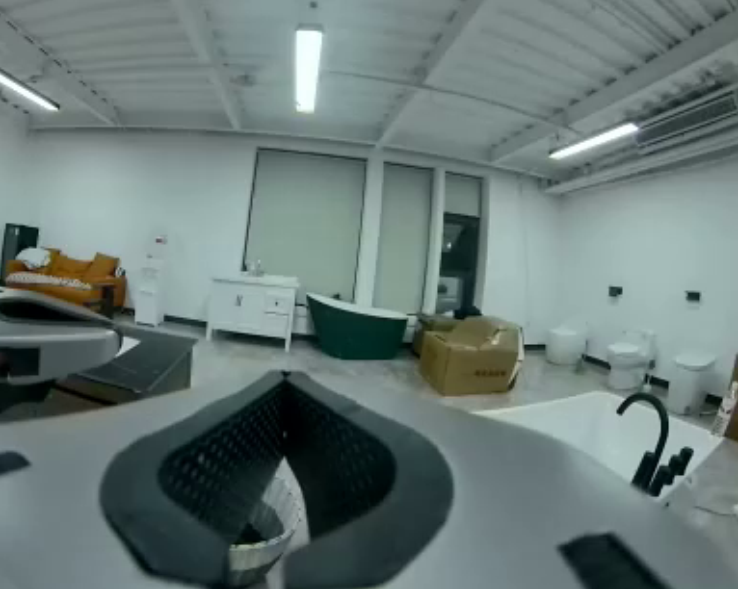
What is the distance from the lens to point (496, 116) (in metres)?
2.945

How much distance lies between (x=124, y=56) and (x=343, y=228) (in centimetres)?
330.8

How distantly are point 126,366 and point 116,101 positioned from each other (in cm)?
383.7

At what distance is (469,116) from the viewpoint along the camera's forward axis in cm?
300.0

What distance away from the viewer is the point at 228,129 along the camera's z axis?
3.001 meters

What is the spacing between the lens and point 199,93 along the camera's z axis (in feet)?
7.736

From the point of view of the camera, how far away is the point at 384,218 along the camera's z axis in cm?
401.6

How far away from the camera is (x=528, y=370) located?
368.9cm

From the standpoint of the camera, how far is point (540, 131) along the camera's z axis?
2.986 m

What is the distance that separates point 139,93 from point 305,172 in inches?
94.65

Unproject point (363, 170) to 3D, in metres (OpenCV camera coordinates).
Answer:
(-0.029, -1.719, 3.855)

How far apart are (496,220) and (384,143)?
2.066 meters

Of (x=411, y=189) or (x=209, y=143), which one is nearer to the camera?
(x=209, y=143)

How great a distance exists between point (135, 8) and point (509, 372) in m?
4.517

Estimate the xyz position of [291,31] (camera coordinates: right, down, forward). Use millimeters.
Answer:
(-483, -2009, 1619)

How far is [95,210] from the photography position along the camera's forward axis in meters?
2.803

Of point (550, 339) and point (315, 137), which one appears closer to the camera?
point (315, 137)

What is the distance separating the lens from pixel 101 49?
1.277 metres

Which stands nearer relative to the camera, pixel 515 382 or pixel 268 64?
pixel 268 64

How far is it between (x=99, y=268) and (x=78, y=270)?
1.193 ft

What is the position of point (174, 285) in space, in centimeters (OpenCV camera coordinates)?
(-254.1, -2.7, 330.1)
